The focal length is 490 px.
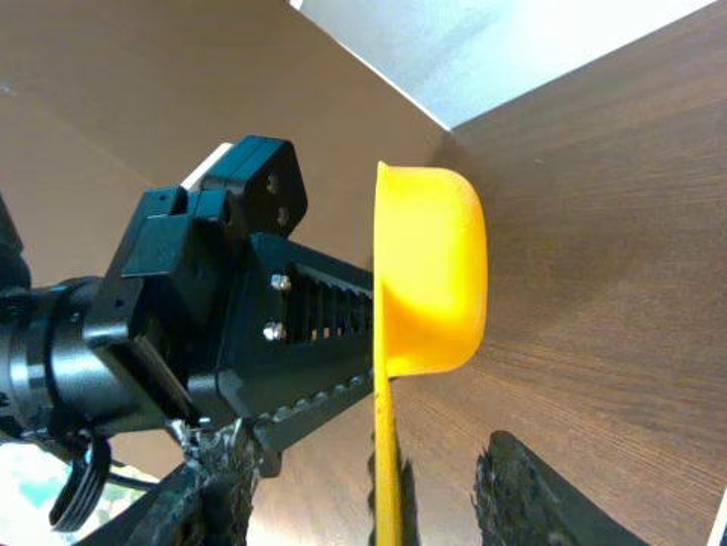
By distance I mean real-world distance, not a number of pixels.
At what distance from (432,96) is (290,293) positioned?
821mm

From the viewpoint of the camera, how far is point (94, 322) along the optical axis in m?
0.127

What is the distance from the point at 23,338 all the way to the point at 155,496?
124 millimetres

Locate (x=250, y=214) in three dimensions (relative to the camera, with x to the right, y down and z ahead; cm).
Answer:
(-4.7, -2.5, 20.7)

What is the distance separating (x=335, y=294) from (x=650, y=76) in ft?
1.594

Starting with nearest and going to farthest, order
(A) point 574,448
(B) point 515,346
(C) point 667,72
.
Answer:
(A) point 574,448
(B) point 515,346
(C) point 667,72

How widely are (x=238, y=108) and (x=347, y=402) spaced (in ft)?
2.600

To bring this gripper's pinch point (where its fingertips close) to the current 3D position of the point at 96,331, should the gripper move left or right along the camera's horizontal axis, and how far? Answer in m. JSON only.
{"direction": "left", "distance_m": 0.069}

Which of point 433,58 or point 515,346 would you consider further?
point 433,58

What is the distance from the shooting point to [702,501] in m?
0.243

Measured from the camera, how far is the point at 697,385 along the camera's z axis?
278 millimetres

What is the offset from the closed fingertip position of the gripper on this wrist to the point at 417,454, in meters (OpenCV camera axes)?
(0.049, 0.135, 0.366)

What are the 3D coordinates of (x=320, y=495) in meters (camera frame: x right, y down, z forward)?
(-0.050, 0.258, 0.572)

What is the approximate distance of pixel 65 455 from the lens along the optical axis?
0.541 feet

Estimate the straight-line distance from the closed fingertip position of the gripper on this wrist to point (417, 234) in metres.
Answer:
0.060

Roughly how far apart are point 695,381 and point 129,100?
0.856 m

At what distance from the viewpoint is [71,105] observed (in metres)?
0.787

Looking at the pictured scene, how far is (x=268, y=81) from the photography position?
87.4cm

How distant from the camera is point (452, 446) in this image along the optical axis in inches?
16.79

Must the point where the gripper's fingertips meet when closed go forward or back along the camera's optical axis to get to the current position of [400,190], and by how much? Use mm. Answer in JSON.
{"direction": "forward", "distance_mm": 44}

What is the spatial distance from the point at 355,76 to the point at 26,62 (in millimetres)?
536

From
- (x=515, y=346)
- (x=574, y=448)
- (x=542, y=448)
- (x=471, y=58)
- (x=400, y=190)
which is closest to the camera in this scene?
(x=400, y=190)

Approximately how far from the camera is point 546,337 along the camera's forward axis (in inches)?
15.96

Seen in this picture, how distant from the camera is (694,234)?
0.339 meters

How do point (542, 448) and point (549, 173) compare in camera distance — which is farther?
point (549, 173)

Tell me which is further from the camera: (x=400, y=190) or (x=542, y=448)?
(x=542, y=448)

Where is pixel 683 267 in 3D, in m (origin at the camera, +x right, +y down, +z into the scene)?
(0.220, -0.004, 0.332)
